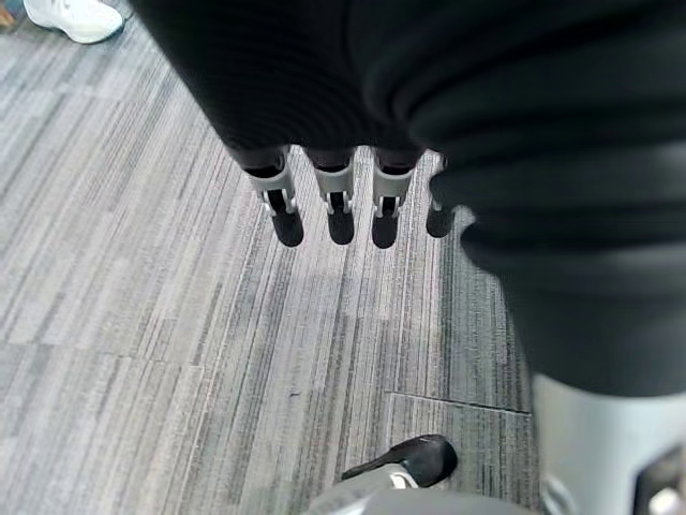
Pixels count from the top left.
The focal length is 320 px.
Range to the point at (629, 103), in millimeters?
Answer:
45 mm from the camera.
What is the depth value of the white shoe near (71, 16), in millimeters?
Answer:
Its depth is about 752 mm.
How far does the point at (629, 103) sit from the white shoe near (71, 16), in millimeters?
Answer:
~1149 mm
